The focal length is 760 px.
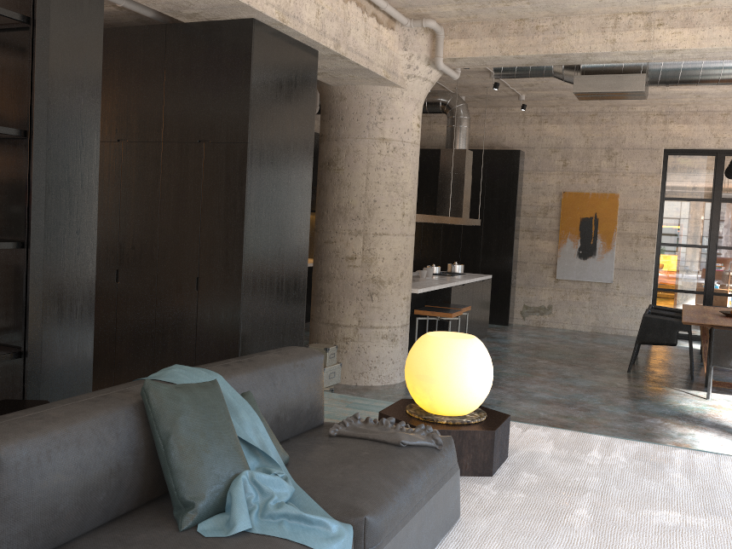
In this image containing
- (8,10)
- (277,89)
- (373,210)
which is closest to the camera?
(8,10)

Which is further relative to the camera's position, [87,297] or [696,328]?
[696,328]

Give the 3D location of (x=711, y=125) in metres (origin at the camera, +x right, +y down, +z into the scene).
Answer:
(5.49, -2.36, 12.10)

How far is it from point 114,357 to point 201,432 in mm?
3875

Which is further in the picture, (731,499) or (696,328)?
(696,328)

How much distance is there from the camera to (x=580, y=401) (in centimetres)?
760

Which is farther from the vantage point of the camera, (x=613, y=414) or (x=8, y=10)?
(x=613, y=414)

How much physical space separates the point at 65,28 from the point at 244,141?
1.78 m

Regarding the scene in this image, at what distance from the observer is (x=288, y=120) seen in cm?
569

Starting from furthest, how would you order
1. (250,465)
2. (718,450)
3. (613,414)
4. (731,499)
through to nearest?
(613,414) → (718,450) → (731,499) → (250,465)

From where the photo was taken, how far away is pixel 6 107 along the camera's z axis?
358 centimetres

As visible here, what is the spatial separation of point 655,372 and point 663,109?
5.00m

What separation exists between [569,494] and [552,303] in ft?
32.5

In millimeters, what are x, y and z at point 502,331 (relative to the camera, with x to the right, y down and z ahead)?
(2226, 925, 12401)

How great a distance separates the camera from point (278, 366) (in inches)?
113

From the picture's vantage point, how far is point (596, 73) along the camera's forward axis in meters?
7.66

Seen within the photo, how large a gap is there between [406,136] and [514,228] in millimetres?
5711

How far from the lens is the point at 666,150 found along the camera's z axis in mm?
12557

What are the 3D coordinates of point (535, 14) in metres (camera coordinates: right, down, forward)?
(1.56, -2.40, 6.97)

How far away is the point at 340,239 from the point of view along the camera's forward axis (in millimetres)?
7679

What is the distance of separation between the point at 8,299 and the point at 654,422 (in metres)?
5.58

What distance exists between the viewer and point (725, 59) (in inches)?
273

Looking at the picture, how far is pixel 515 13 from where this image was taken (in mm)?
6974
